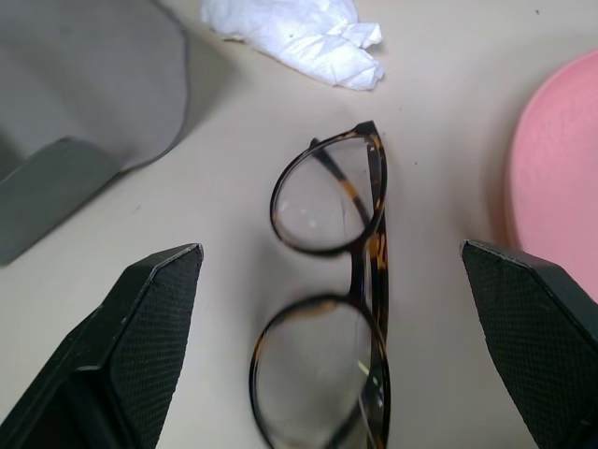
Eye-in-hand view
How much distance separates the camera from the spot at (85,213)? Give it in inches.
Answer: approx. 5.7 inches
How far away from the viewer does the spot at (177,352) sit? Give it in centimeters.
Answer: approx. 8.2 centimeters
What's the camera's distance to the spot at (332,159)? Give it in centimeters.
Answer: approx. 15.8 centimeters
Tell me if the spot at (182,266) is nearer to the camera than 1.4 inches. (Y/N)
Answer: N
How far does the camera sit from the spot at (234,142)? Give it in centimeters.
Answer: approx. 15.9 centimeters
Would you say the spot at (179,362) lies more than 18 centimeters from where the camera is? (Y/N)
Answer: N
